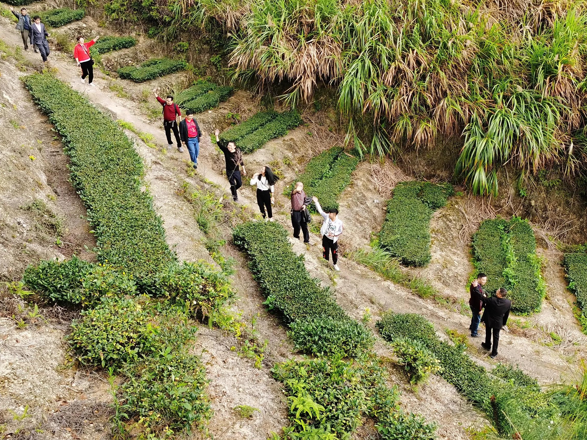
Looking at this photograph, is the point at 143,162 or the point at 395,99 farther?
the point at 395,99

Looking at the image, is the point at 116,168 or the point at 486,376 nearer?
the point at 486,376

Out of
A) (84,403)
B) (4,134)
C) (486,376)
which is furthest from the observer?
(4,134)

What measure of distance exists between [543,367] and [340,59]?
30.5ft

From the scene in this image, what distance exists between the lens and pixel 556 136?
13071mm

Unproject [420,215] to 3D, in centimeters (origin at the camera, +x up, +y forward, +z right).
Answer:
(13, 1343, 346)

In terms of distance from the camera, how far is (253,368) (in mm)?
6675

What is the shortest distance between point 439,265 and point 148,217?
7.35 m

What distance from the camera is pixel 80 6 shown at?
17509 millimetres

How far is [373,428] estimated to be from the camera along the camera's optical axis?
20.5 ft

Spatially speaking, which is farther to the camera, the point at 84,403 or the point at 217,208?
the point at 217,208

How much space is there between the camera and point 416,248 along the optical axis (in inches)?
486

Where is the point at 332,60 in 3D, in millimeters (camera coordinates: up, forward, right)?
(4529, 13978, 1106)

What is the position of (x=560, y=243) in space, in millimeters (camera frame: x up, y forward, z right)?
(-661, 13863, 7603)

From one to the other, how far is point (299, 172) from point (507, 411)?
36.6ft

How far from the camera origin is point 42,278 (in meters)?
6.68

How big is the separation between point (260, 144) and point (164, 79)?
435 centimetres

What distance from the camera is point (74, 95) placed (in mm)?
12619

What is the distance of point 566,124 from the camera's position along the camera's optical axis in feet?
43.3

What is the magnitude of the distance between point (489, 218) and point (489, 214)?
115mm

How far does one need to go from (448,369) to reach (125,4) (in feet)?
51.1

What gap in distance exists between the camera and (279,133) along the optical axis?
14568mm

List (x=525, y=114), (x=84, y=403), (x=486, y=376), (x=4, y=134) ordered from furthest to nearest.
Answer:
(x=525, y=114)
(x=4, y=134)
(x=486, y=376)
(x=84, y=403)
